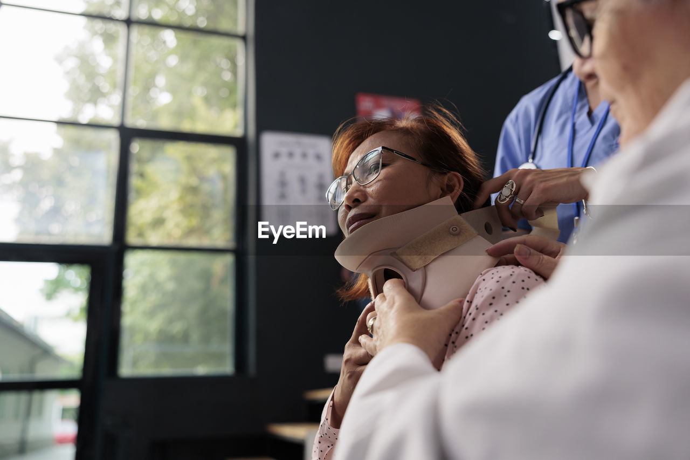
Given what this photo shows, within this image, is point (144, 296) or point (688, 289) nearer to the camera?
point (688, 289)

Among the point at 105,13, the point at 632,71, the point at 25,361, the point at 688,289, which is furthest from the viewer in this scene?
the point at 105,13

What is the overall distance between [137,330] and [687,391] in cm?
327

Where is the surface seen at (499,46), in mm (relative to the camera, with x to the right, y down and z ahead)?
(1225, -1454, 4387)

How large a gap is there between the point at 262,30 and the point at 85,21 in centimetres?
114

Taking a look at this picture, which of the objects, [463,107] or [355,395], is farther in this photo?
[463,107]

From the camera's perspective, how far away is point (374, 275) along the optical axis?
3.60ft

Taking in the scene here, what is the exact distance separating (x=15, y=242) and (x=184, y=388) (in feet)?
4.17

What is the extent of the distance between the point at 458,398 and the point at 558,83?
137 centimetres

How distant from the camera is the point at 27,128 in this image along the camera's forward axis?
3.33 metres

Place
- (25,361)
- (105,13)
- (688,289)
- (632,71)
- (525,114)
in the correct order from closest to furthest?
(688,289), (632,71), (525,114), (25,361), (105,13)

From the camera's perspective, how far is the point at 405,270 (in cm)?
101

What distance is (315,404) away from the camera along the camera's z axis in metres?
3.24

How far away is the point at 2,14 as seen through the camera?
3.47 metres

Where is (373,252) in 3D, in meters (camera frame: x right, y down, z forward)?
(0.05, 0.04, 1.05)

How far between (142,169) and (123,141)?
8.0 inches

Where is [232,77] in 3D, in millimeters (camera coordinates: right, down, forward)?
(-788, -1060, 3857)

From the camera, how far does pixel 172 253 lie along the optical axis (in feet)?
11.2

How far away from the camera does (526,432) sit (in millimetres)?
378

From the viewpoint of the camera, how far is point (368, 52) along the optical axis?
156 inches

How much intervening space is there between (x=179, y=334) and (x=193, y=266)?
42 centimetres

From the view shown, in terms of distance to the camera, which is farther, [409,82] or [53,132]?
[409,82]

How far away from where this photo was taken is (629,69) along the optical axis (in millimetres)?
491
